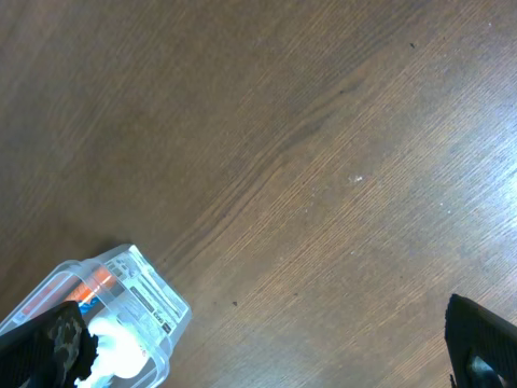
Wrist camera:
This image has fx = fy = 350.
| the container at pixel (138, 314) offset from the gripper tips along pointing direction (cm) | 17.1 |
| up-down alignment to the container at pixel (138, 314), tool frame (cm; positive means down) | 16.1 |
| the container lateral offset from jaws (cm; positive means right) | -10.4 |
